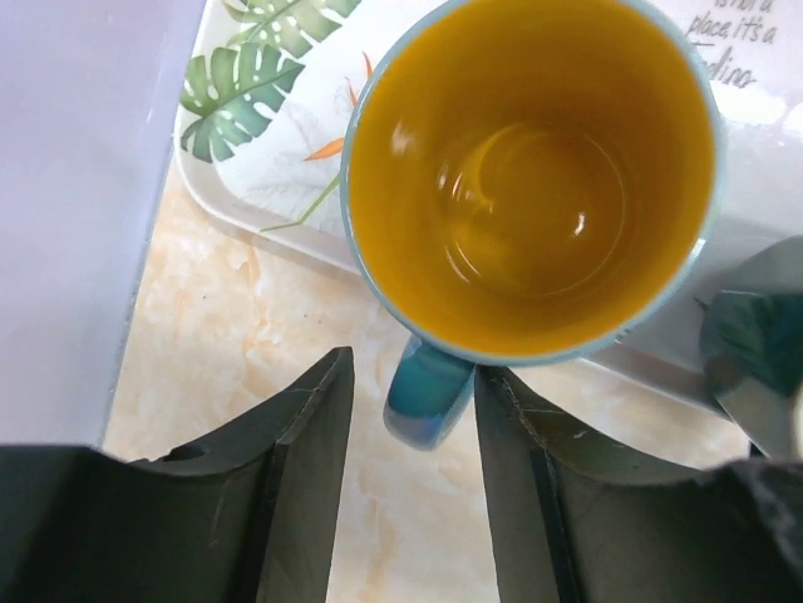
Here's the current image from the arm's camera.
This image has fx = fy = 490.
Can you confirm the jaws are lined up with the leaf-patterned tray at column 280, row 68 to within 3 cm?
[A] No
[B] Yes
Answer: [A] No
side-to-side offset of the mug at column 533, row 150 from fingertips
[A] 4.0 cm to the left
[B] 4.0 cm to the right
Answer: [B] 4.0 cm to the right
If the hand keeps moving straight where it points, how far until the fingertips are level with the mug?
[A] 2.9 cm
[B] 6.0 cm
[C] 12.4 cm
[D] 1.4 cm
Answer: [B] 6.0 cm
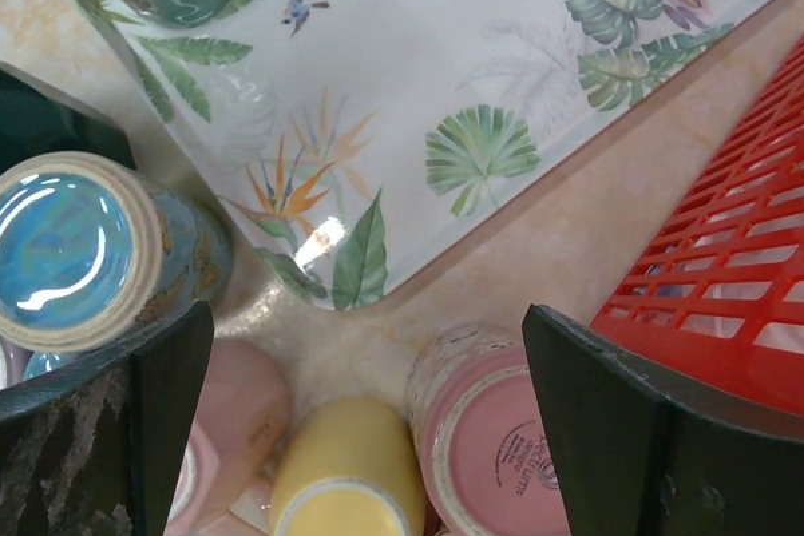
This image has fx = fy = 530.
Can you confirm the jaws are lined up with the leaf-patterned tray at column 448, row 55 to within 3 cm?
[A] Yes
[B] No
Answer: [B] No
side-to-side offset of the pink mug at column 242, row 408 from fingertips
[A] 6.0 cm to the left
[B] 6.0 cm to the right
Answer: [A] 6.0 cm to the left
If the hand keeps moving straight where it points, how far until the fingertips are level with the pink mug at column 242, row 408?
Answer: 1.7 cm.
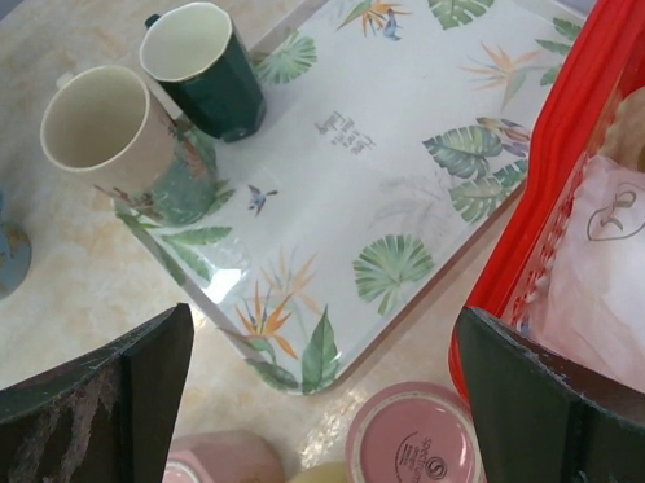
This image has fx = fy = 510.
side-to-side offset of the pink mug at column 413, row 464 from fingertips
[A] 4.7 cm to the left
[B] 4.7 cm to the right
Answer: [B] 4.7 cm to the right
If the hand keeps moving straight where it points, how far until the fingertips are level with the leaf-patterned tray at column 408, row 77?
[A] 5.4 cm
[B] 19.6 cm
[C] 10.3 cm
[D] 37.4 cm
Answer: [D] 37.4 cm
